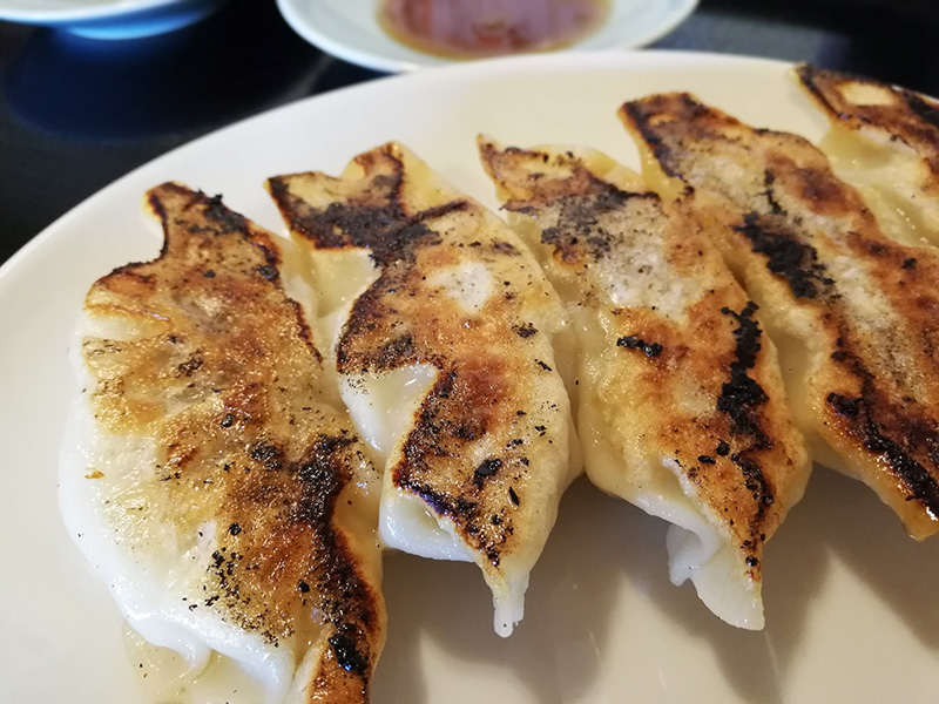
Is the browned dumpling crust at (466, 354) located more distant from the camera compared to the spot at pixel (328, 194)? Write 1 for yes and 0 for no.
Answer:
0
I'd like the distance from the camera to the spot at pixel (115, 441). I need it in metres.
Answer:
~0.174m
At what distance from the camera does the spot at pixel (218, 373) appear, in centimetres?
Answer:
~18.3cm
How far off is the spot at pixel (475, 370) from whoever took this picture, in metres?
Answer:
~0.177m
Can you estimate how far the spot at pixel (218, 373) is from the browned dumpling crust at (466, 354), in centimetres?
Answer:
~4.1cm
